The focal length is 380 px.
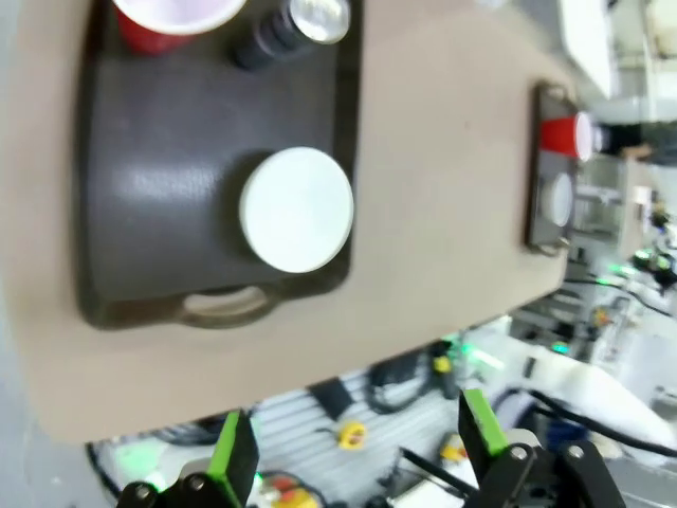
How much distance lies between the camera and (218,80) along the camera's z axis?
1.079 feet

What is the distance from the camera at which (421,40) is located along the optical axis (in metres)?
0.469

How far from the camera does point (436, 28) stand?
48.1 centimetres

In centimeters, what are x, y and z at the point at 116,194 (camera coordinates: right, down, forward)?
(-18.4, -5.9, 29.2)

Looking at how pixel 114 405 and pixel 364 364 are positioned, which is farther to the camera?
pixel 364 364

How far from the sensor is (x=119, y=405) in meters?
0.324

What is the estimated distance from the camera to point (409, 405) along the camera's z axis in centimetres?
87.9

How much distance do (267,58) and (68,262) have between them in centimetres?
25.0

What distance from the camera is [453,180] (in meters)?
0.568

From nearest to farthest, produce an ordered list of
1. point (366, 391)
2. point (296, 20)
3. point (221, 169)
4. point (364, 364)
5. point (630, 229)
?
point (296, 20), point (221, 169), point (364, 364), point (366, 391), point (630, 229)

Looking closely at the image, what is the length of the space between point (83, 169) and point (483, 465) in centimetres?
33.3

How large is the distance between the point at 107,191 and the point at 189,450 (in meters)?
0.404

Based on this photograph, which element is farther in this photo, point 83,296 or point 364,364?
point 364,364

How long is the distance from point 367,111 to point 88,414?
454 millimetres

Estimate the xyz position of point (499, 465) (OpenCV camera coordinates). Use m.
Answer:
(0.044, 0.053, 0.084)

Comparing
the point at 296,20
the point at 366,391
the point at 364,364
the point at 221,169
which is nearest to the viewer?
the point at 296,20

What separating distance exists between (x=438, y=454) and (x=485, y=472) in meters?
1.145

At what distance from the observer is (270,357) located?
447mm

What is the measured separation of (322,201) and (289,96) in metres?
0.121

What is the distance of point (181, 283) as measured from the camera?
35.1 centimetres

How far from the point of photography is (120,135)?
0.283 meters

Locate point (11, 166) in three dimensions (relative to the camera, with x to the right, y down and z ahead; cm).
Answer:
(-25.7, -7.7, 22.5)

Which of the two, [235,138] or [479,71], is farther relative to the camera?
[479,71]
